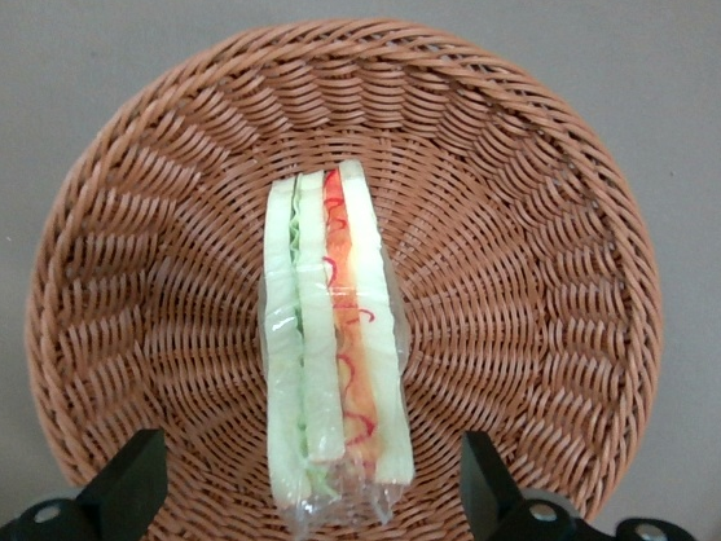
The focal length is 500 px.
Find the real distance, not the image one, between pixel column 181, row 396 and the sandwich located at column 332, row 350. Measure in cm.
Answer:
13.8 cm.
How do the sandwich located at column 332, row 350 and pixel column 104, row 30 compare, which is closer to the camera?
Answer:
The sandwich located at column 332, row 350.
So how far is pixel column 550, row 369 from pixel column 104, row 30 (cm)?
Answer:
30.0 cm.
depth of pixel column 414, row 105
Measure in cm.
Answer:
24.4 cm.
